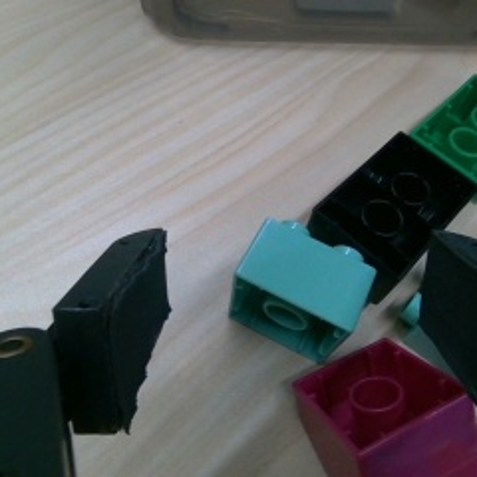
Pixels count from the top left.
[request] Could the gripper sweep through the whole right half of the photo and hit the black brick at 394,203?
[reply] Yes.
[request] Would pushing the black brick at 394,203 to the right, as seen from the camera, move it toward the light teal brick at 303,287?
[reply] No.
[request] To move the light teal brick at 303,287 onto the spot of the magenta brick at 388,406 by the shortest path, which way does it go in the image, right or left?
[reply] Right.
